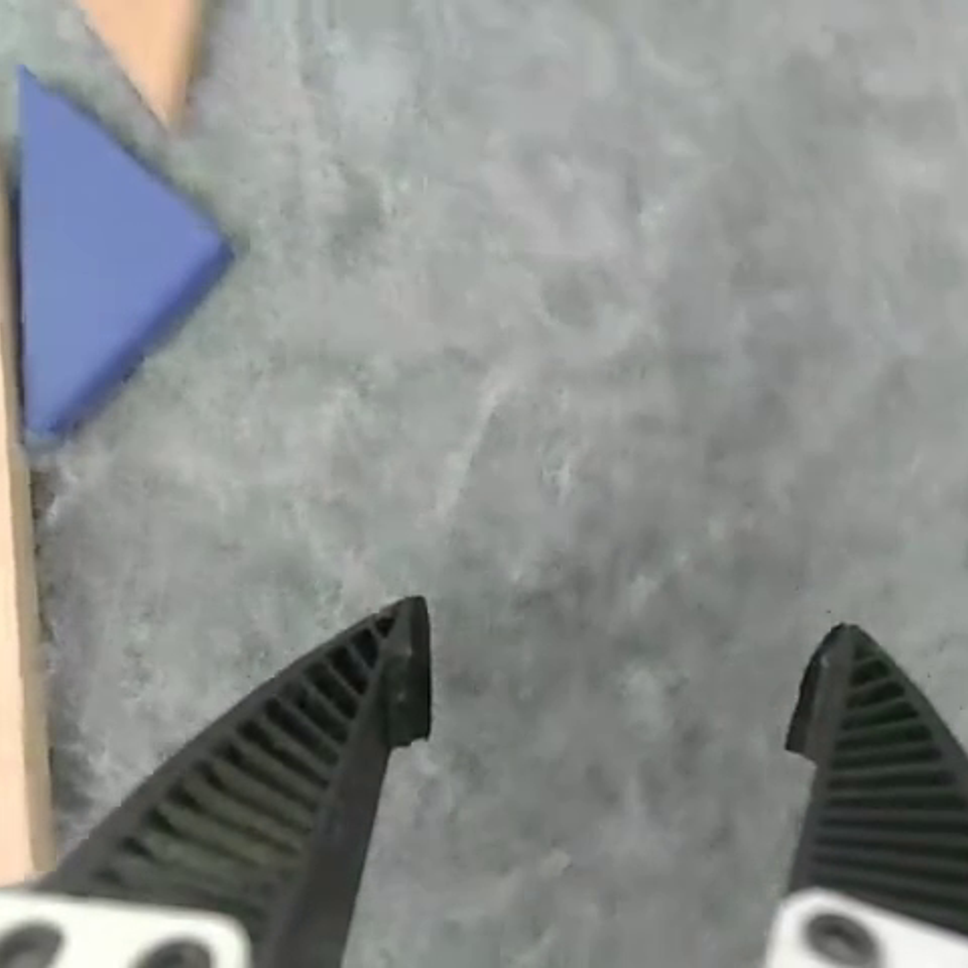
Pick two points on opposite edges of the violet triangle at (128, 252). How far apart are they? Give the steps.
Physical size ≈ 3.5 cm
Endpoints: (16, 257), (230, 248)
Size in pixels = √((230 - 16)² + (257 - 248)²) = 214 px
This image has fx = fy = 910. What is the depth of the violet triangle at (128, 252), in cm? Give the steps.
Distance from the camera = focal length · physical size / size in pixels = 910 · 3.5 / 214 = 14.9 cm
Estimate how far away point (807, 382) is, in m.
0.173
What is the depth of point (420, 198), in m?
0.171
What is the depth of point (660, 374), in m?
0.169
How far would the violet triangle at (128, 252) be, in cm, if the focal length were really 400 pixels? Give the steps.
Distance from the camera = focal length · physical size / size in pixels = 400 · 3.5 / 214 = 6.5 cm
